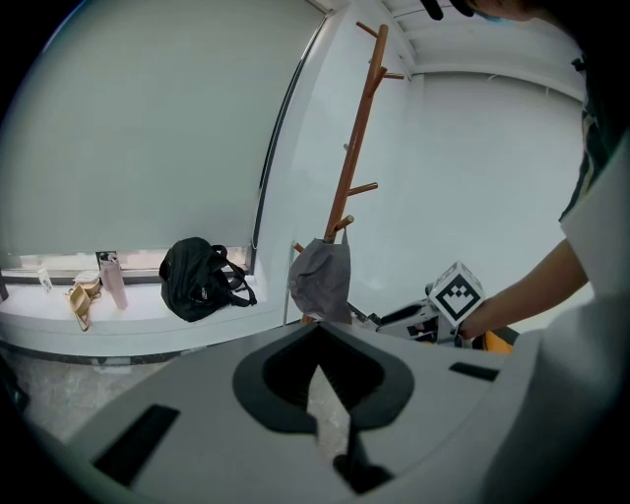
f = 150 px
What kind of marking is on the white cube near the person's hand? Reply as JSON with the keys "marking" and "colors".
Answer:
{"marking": "square, blocky marker pattern", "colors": ["black", "white"]}
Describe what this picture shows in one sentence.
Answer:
A wide-angle view of a room shows a wooden coat rack with a grey item hanging on it, a black backpack and a few small things on a white window ledge, and a person's arm reaching in from the right beside a device with a patterned cube.
Could you estimate how far the black backpack at (202, 279) is from the camera? A rough figure will do.
Answer:
47 cm
I want to know how far the spot at (331, 222) is from the camera. A rough figure will do.
Answer:
38 cm
Tell me the distance from the viewpoint to the brown wooden coat rack at (356, 149). A rough figure will do.
Answer:
32 cm
What's the distance to the spot at (321, 146) from the camera position? A rough figure will do.
Answer:
63 cm
